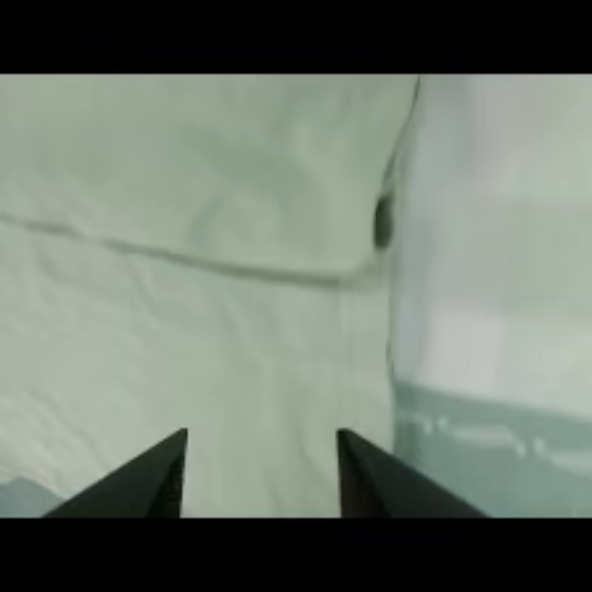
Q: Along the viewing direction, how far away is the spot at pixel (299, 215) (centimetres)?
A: Roughly 23.8 cm
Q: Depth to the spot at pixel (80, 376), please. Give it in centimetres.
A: Roughly 37.6 cm
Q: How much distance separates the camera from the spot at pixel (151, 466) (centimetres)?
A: Roughly 15.9 cm
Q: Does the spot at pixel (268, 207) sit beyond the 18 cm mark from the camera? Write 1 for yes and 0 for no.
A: 1
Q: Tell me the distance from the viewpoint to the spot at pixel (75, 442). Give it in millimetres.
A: Roughly 421 mm
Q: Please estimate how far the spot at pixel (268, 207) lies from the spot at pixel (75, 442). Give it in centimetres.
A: Roughly 25.4 cm
